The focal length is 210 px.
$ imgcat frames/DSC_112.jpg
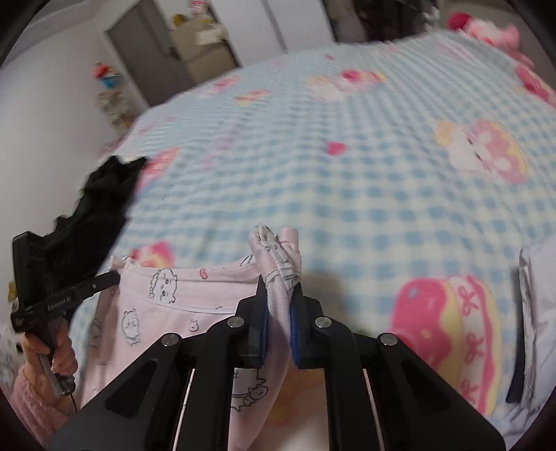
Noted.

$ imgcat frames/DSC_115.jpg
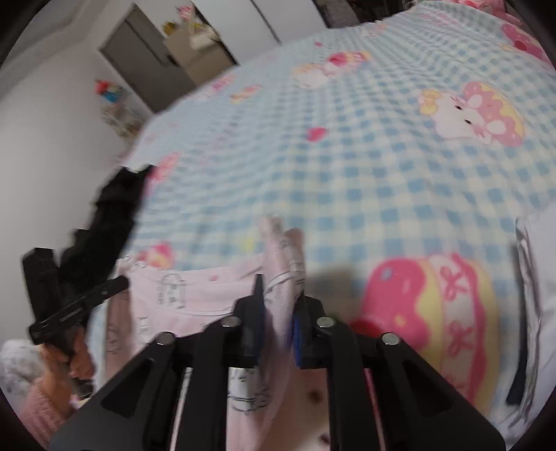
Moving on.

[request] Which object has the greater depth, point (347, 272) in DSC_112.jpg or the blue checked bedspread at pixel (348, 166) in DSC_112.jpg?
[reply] blue checked bedspread at pixel (348, 166) in DSC_112.jpg
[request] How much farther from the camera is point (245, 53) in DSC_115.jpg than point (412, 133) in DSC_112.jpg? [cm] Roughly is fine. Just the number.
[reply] 106
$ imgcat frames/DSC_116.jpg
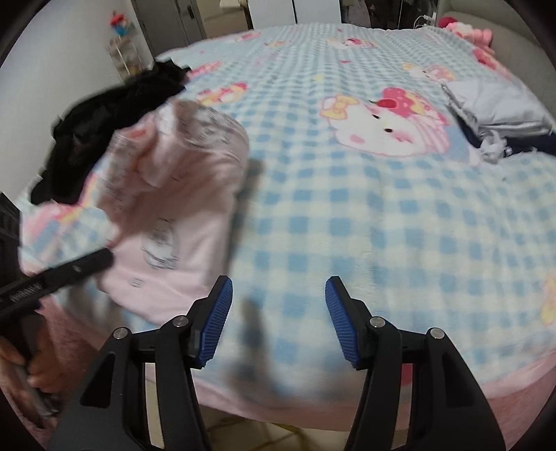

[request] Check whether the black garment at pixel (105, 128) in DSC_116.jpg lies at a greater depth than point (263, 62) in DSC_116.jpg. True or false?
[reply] false
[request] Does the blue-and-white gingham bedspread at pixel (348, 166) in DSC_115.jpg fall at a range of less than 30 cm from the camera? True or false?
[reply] true
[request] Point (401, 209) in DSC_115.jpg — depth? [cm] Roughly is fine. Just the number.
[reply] 16
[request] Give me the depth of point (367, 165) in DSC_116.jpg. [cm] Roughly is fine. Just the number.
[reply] 17
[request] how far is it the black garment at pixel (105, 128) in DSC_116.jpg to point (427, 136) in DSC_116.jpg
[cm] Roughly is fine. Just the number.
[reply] 55
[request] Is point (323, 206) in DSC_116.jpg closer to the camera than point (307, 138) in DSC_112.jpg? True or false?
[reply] true
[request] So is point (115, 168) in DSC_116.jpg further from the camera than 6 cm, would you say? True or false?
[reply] true
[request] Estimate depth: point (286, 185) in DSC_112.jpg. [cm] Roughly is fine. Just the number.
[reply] 25
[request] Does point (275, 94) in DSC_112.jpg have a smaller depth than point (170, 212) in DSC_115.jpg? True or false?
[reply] false
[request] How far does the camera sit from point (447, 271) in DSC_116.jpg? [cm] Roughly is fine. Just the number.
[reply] 11
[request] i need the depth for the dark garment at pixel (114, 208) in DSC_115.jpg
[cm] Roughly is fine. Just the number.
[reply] 39
